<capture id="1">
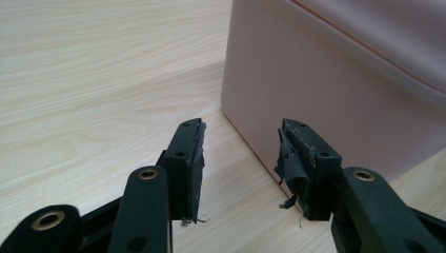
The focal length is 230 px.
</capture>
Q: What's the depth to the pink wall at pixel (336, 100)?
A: About 4.5 inches.
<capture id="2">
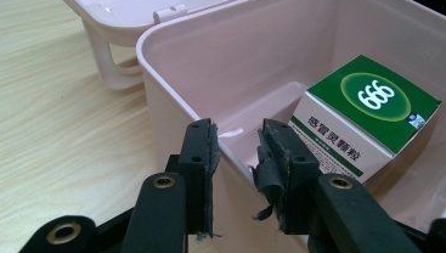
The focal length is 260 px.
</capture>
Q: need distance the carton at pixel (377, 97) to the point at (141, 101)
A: About 8.6 inches.
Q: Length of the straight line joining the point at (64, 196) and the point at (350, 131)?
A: About 9.0 inches.
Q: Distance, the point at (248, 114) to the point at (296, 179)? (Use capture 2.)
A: About 8.1 inches.
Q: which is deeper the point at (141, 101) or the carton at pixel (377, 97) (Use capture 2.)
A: The point at (141, 101).
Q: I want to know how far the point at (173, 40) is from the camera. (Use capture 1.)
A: About 12.3 inches.
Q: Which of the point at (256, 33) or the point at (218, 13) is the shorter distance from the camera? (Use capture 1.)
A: The point at (256, 33).
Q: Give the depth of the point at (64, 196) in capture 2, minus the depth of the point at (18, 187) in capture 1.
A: 1.7 inches.
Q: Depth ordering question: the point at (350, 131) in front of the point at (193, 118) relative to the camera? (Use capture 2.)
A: No.
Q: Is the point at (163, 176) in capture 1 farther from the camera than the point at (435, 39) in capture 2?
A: No.
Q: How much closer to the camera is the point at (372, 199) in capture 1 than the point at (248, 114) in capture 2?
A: 8.6 inches.
